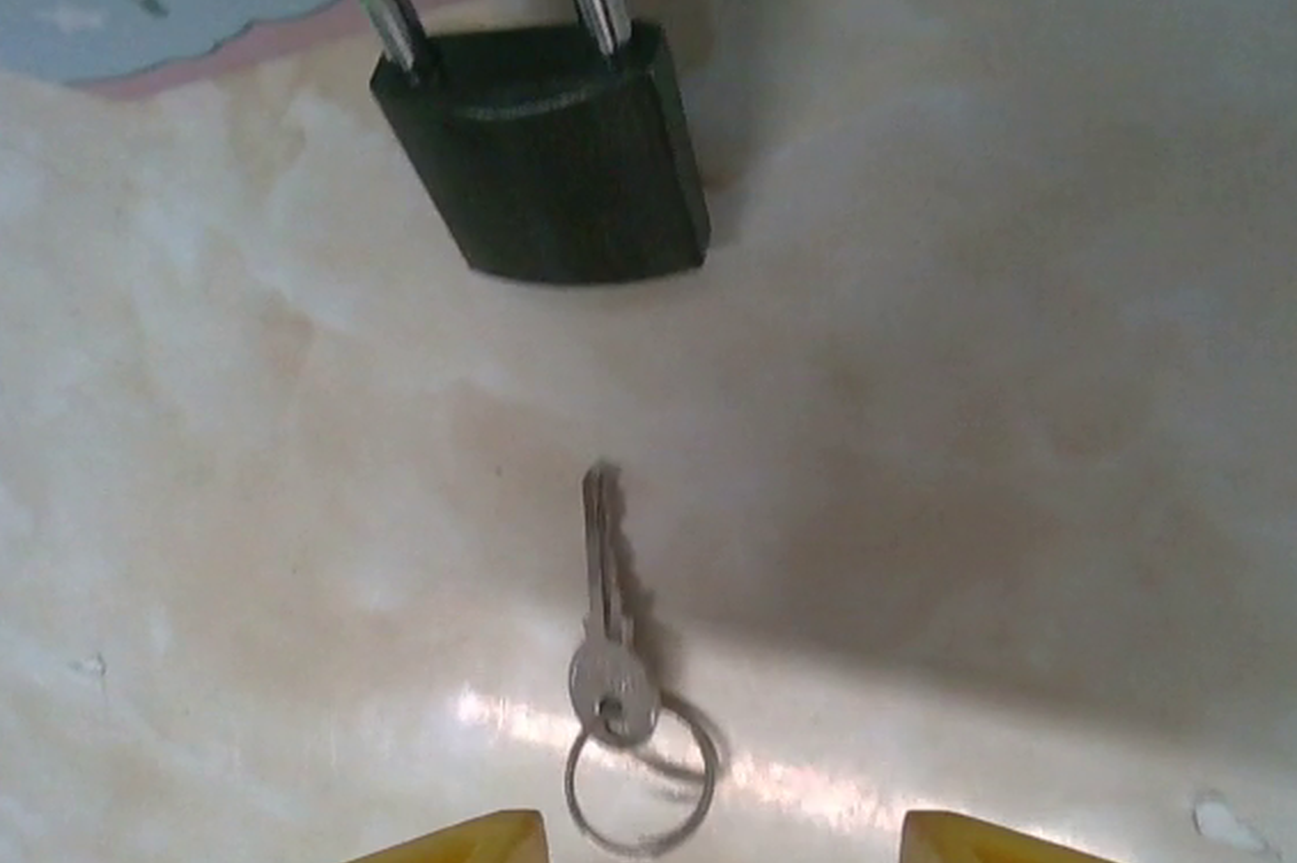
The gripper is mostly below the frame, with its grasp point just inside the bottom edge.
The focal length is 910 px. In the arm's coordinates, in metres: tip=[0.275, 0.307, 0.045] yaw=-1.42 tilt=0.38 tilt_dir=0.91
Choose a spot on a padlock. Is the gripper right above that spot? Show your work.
Padlock: at (547, 159)
Where the gripper would land: (788, 723)
Error right in the picture ~ -0.021 m
Error up in the picture ~ 0.071 m
Picture right, in the arm's axes = (cos(yaw), sin(yaw)) = (cos(-1.42), sin(-1.42)) = (0.150, -0.989)
Picture up, in the arm's axes = (-sin(yaw), cos(yaw)) = (0.989, 0.150)
Move = error right * picture right + error up * picture up = -0.021 * (0.150, -0.989) + 0.071 * (0.989, 0.150) = (0.067, 0.031) m
Goal = tip + move = (0.275, 0.307) + (0.067, 0.031) = (0.342, 0.338) m
Length of the move = sqrt(0.067**2 + 0.031**2) = 0.074 m
Lined up (within 0.02 m)? 0.074 >= 0.02, so no
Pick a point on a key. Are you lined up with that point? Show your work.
Key: at (600, 620)
Where the gripper would land: (788, 723)
Error right in the picture ~ -0.027 m
Error up in the picture ~ 0.013 m
Picture right, in the arm's axes = (cos(yaw), sin(yaw)) = (cos(-1.42), sin(-1.42)) = (0.150, -0.989)
Picture up, in the arm's axes = (-sin(yaw), cos(yaw)) = (0.989, 0.150)
Move = error right * picture right + error up * picture up = -0.027 * (0.150, -0.989) + 0.013 * (0.989, 0.150) = (0.009, 0.029) m
Goal = tip + move = (0.275, 0.307) + (0.009, 0.029) = (0.284, 0.336) m
Length of the move = sqrt(0.009**2 + 0.029**2) = 0.030 m
Lined up (within 0.02 m)? 0.030 >= 0.02, so no
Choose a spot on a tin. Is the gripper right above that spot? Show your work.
Tin: at (122, 10)
Where the gripper would land: (788, 723)
Error right in the picture ~ -0.075 m
Error up in the picture ~ 0.091 m
Picture right, in the arm's axes = (cos(yaw), sin(yaw)) = (cos(-1.42), sin(-1.42)) = (0.150, -0.989)
Picture up, in the arm's axes = (-sin(yaw), cos(yaw)) = (0.989, 0.150)
Move = error right * picture right + error up * picture up = -0.075 * (0.150, -0.989) + 0.091 * (0.989, 0.150) = (0.079, 0.088) m
Goal = tip + move = (0.275, 0.307) + (0.079, 0.088) = (0.354, 0.395) m
Length of the move = sqrt(0.079**2 + 0.088**2) = 0.118 m
Lined up (within 0.02 m)? 0.118 >= 0.02, so no
